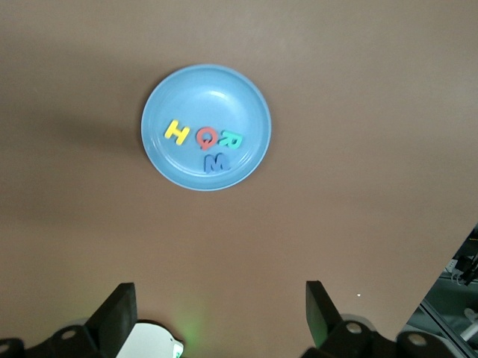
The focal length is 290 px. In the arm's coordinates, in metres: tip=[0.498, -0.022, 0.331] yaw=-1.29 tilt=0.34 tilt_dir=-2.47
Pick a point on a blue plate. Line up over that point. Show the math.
Blue plate: pixel (206, 122)
Going straight down, the gripper lands at: (204, 134)
Gap right in the image ≈ 0.005 m
Gap up in the image ≈ 0.017 m
Image right, in the arm's axes = (cos(yaw), sin(yaw)) = (cos(-1.29), sin(-1.29)) = (0.277, -0.961)
Image up, in the arm's axes = (-sin(yaw), cos(yaw)) = (0.961, 0.277)
Move = gap right × image right + gap up × image up = 0.005 × (0.277, -0.961) + 0.017 × (0.961, 0.277) = (0.018, 0.000) m
New position = tip + move = (0.498, -0.022) + (0.018, 0.000) = (0.516, -0.022) m
Distance to move = √(0.018² + 0.000²) = 0.018 m
Lined up to begin with (within 0.02 m)? 0.018 < 0.02, so yes
